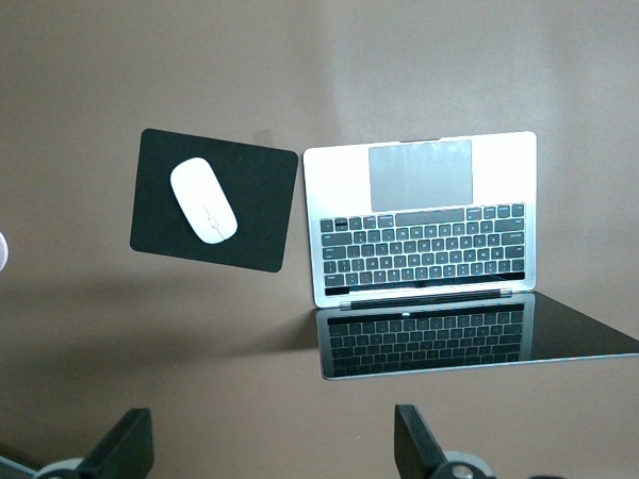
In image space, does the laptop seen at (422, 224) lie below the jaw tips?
No
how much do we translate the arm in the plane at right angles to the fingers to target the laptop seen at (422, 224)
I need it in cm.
Right: 16.9 cm / up: 7.6 cm
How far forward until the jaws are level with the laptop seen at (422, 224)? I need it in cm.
38.9 cm
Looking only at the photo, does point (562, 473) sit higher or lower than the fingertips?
Lower
